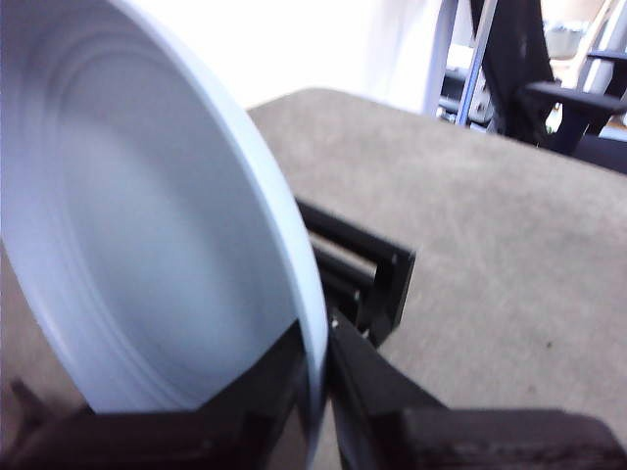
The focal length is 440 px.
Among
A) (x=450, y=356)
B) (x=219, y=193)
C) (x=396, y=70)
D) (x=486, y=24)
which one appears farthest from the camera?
(x=396, y=70)

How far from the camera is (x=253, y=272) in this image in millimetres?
144

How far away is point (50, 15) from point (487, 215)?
0.463 metres

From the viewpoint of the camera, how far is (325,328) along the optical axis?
0.114m

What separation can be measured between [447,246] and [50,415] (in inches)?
14.41

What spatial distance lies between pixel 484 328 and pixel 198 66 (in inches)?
13.50

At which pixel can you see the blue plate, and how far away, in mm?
(148, 216), 166 mm

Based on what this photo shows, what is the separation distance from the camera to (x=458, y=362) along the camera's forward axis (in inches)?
13.60

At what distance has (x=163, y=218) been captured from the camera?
0.531 ft

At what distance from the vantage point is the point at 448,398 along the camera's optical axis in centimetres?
32.0

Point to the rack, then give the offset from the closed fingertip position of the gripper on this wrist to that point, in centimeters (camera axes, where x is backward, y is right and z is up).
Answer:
(377, 279), offset (-20.9, 4.4, -0.7)

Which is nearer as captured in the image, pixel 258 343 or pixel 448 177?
pixel 258 343

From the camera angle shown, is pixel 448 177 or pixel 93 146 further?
pixel 448 177

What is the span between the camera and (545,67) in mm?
1429

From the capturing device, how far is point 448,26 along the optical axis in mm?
1223

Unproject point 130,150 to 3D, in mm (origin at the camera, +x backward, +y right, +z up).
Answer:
(-157, -67, 30)

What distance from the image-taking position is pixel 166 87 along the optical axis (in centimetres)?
13.3

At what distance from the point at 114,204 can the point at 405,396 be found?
138mm

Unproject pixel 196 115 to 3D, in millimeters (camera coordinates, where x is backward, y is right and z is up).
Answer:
(-130, -36, 35)
